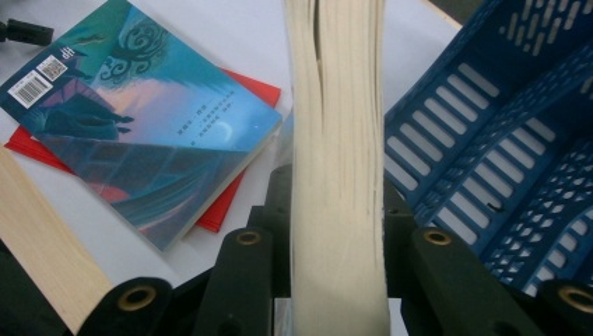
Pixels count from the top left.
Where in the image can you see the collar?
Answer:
I can't see the collar here.
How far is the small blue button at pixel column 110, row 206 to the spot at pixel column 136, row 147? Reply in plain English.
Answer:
I'd need a view that shows the small blue button, and this one doesn't.
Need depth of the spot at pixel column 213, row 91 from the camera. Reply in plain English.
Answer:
About 30.5 cm.
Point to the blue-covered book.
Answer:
column 140, row 126
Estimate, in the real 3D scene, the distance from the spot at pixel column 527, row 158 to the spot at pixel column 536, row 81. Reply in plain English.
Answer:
That's roughly 8.6 cm.
